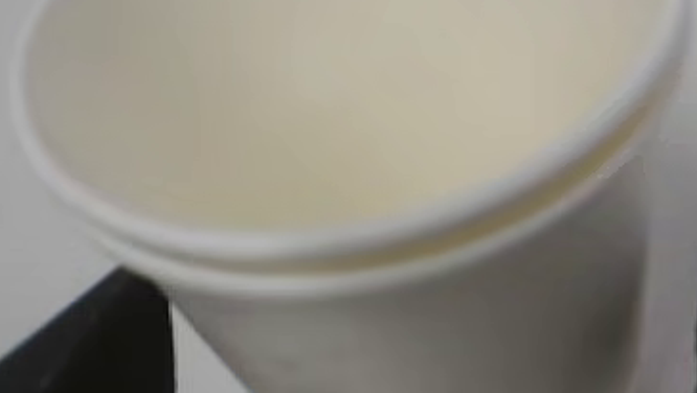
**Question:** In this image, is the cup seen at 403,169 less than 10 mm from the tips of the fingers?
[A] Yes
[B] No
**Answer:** B

